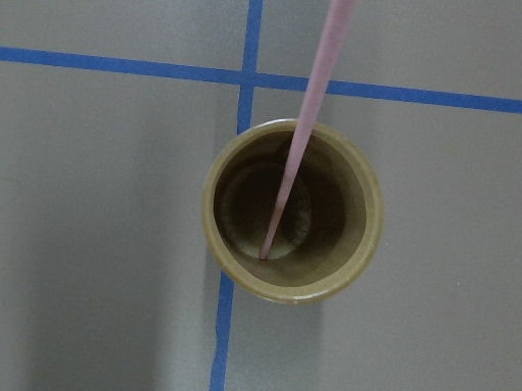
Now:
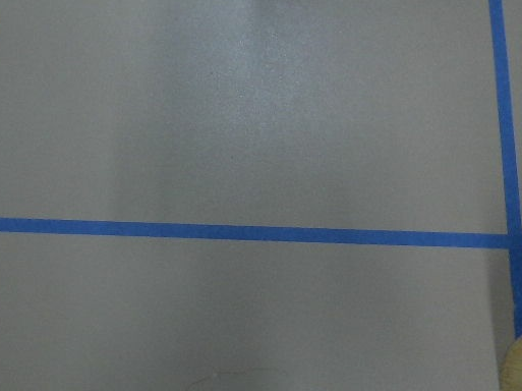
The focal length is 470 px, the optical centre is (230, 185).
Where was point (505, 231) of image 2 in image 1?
[239, 68]
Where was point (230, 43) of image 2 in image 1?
out of view
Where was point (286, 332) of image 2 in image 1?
[22, 146]
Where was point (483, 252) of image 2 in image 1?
[217, 85]
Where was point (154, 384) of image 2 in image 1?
out of view
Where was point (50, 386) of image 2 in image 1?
out of view
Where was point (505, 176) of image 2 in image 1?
[249, 16]
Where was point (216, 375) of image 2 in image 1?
out of view
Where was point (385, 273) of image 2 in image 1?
[122, 98]
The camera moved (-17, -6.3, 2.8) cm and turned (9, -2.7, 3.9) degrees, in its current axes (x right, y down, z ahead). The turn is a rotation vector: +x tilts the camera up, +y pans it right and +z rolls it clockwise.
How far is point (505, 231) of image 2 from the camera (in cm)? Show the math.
Same point in image 1: (239, 68)
Lens distortion: small
With the camera's turn undone = (239, 68) rotated by (-9, 2.7, -3.9) degrees = (255, 143)
Disparity in x = 255 - 505 = -250 px
Pixels from centre = 255 - 230 = 25 px
Depth = (focal length * move right - pixels from centre * move ahead) / disparity = (470 * (-17) - 25 * 2.8) / (-250) = (-7990 - 70) / (-250) = -8060 / (-250) = 32.2 cm
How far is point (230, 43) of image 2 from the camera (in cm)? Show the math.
Same point in image 1: out of view, so can't triangulate
Estimated depth: about 35.9 cm
